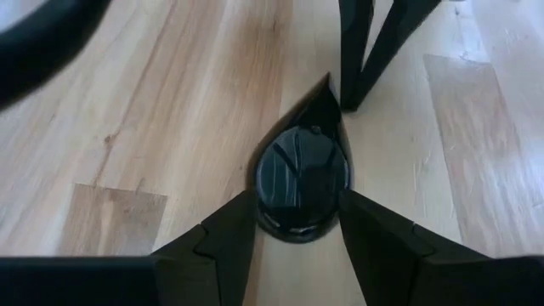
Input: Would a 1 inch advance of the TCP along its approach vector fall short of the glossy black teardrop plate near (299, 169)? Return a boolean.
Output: false
